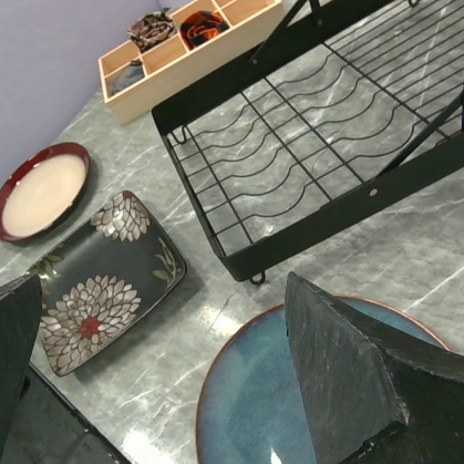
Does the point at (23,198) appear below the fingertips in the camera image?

No.

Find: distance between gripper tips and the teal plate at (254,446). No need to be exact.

It's 27 centimetres.

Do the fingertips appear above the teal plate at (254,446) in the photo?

Yes.

